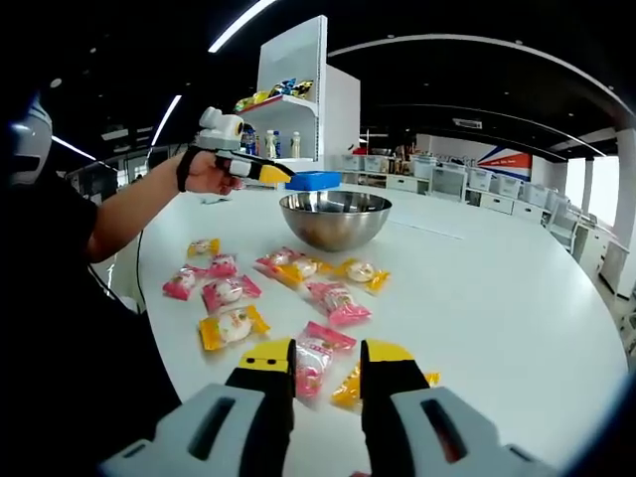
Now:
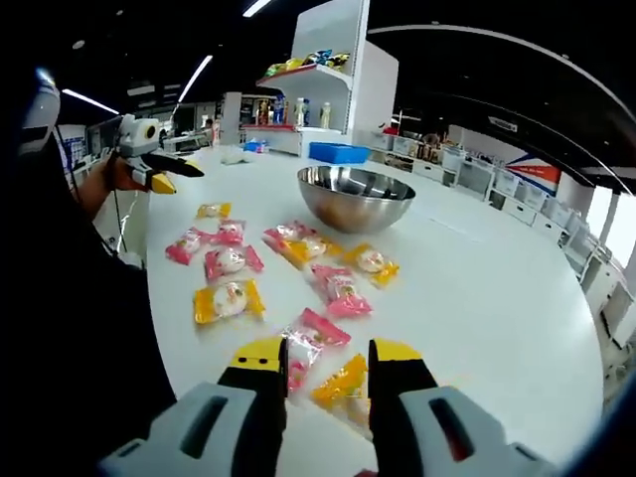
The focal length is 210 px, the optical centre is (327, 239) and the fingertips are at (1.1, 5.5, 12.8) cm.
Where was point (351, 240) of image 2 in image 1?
[338, 257]
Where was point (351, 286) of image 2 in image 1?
[347, 295]
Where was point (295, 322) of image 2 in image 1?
[301, 335]
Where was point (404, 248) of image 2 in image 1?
[391, 256]
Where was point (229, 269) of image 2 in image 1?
[228, 298]
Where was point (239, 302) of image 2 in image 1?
[244, 326]
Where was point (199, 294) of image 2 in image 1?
[203, 324]
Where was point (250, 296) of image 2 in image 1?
[254, 319]
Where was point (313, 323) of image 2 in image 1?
[318, 333]
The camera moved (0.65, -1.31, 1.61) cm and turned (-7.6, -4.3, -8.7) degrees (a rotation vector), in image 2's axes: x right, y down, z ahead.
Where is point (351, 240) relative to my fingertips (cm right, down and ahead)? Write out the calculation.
In image 1: (338, 257)
Lens distortion: small
Without the rotation = (338, 257) rotated by (7.6, 4.3, 8.7) degrees = (353, 232)
Disparity in y = 232 - 240 = -8 px, too small to triangulate
Estimated depth ≈ 33.9 cm
Right of the camera = (x - centre x) * depth / focal length = (351 - 327) * 33.9 / 210 = 3.9 cm
Down from the camera = (y - centre y) * depth / focal length = (240 - 239) * 33.9 / 210 = 0.2 cm
From the fingertips = (right, down, depth) - fingertips = (3.9, 0.2, 33.9) - (1.1, 5.5, 12.8) = (2.8, -5.3, 21.1) cm
Between the fingers? no
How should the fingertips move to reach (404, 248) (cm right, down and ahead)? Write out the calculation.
In image 1: (391, 256)
Lens distortion: small
Without the rotation = (391, 256) rotated by (7.6, 4.3, 8.7) degrees = (407, 239)
Disparity in y = 239 - 248 = -9 px, too small to triangulate
Estimated depth ≈ 33.7 cm
Right of the camera ≈ 13.1 cm
Down from the camera ≈ 1.6 cm
From the fingertips = (right, down, depth) - fingertips = (13.1, 1.6, 33.7) - (1.1, 5.5, 12.8) = (12.0, -3.9, 20.9) cm
Between the fingers? no
